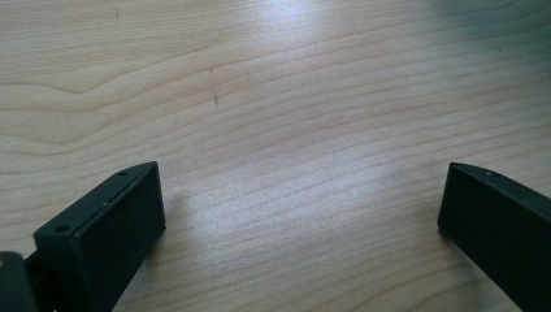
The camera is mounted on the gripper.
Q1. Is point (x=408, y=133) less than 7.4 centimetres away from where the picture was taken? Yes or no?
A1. No.

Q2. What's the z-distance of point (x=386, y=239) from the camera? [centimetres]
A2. 9.6 centimetres.

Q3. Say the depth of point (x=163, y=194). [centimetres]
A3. 10.3 centimetres.

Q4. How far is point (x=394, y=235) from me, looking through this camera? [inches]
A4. 3.8 inches.

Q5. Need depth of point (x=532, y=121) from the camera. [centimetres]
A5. 11.6 centimetres.

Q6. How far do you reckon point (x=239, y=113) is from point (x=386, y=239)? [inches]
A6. 2.9 inches.

